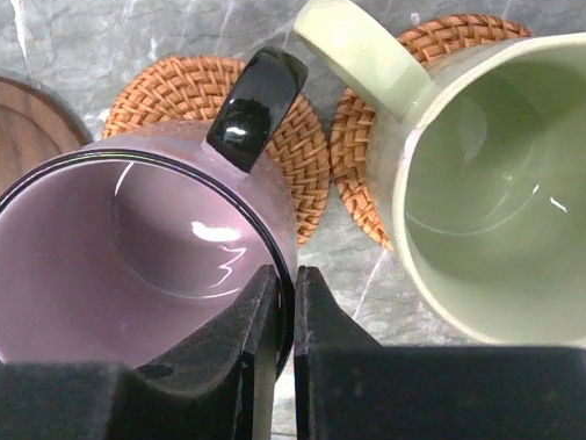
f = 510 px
In the picture, if the pale green-cream glazed mug @ (551, 179) slid a little to the right, would the sideways gap between the pale green-cream glazed mug @ (551, 179) and the glossy mauve-grey ceramic mug @ (115, 254) widen?
Answer: Yes.
If the glossy mauve-grey ceramic mug @ (115, 254) stays put and the pale green-cream glazed mug @ (551, 179) is nudged sideways toward it, is the pale green-cream glazed mug @ (551, 179) nudged right or left?
Answer: Left.
If a hand at the photo's centre reaches for the woven tan round coaster @ (180, 93), does it go left or right?
Answer: Left.
